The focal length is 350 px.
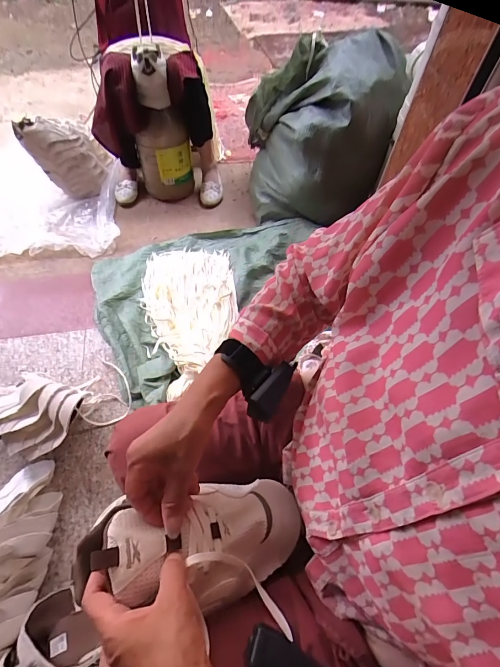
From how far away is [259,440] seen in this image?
1.483 feet

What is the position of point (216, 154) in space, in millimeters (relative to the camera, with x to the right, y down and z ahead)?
(-176, -928, 1830)

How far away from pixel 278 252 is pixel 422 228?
38.17 inches

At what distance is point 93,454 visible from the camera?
836 millimetres

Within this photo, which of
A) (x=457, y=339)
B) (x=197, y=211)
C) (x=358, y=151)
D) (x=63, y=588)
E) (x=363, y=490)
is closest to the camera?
(x=457, y=339)

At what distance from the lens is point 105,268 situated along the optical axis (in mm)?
1154

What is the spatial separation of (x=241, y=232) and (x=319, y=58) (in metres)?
0.580

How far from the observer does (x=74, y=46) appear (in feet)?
4.967

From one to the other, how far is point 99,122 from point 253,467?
4.248 feet

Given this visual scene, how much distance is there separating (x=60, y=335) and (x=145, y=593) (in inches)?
33.96

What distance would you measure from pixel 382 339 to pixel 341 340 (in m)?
0.041

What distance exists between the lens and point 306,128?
1056 mm

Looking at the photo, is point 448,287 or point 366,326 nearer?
point 448,287

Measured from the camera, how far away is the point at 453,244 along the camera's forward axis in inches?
9.30

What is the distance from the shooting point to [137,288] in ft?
3.659

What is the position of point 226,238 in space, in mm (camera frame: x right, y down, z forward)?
(-86, -348, 1298)

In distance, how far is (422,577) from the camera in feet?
0.765

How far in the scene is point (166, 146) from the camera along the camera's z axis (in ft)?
4.484

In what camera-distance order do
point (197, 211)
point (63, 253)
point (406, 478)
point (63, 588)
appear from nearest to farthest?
1. point (406, 478)
2. point (63, 588)
3. point (63, 253)
4. point (197, 211)

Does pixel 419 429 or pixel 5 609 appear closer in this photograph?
pixel 419 429

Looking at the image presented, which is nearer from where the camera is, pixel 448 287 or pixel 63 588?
pixel 448 287

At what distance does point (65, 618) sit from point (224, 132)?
7.050 feet

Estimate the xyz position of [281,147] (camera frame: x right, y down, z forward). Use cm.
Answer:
(10.6, -61.9, 117.8)
